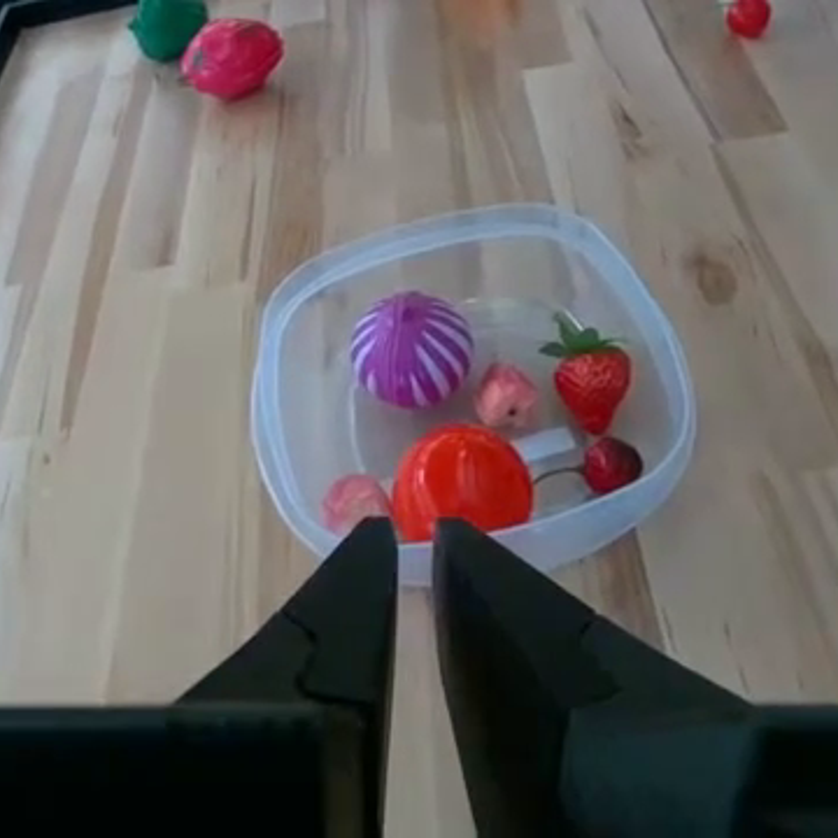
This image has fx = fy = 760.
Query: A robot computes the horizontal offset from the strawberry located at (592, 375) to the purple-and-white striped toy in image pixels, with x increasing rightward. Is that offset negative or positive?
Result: Negative
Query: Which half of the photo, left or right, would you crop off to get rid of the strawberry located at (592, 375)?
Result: Right
